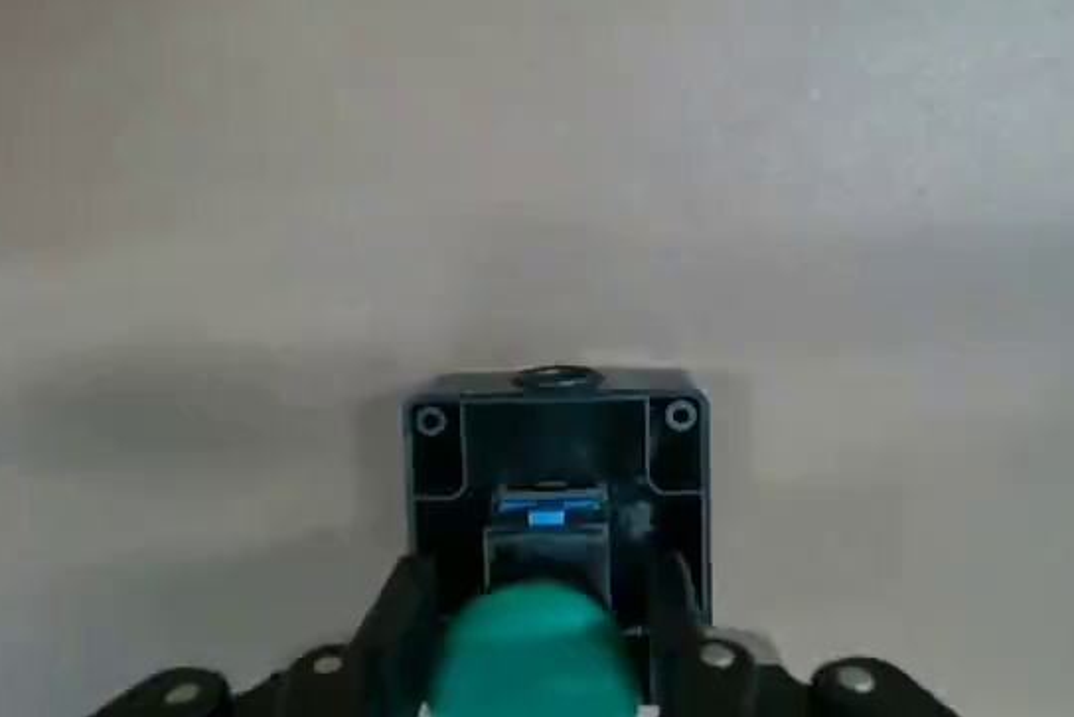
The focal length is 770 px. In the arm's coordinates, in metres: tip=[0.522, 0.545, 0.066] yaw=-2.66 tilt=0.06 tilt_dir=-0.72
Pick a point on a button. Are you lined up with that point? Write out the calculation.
Button: at (534, 684)
Where the gripper would land: (546, 581)
Error right in the picture ≈ 0.000 m
Error up in the picture ≈ -0.009 m
Picture right, in the arm's axes = (cos(yaw), sin(yaw)) = (cos(-2.66), sin(-2.66)) = (-0.886, -0.463)
Picture up, in the arm's axes = (-sin(yaw), cos(yaw)) = (0.463, -0.886)
Move = error right × picture right + error up × picture up = 0.000 × (-0.886, -0.463) + (-0.009) × (0.463, -0.886) = (-0.004, 0.008) m
Goal = tip + move = (0.522, 0.545) + (-0.004, 0.008) = (0.518, 0.553) m
Distance to move = √((-0.004)² + 0.008²) = 0.009 m
Lined up (within 0.02 m)? 0.009 < 0.02, so yes
